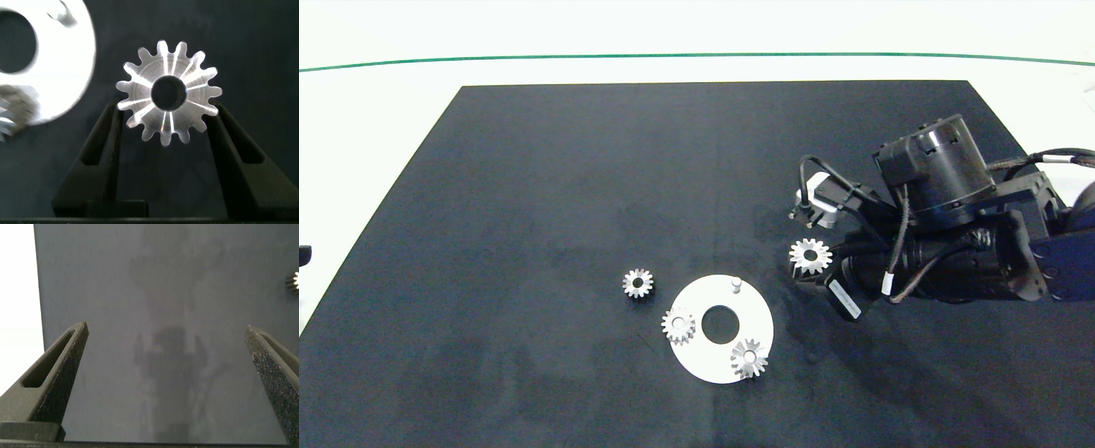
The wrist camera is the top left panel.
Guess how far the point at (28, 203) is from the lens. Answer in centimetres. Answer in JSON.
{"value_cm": 20}
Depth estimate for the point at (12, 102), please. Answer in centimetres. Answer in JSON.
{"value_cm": 15}
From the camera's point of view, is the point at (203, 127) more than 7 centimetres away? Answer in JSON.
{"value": true}
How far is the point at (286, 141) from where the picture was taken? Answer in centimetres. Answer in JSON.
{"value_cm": 19}
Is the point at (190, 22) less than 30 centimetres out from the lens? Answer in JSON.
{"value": true}
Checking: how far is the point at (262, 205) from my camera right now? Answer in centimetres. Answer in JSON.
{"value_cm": 6}
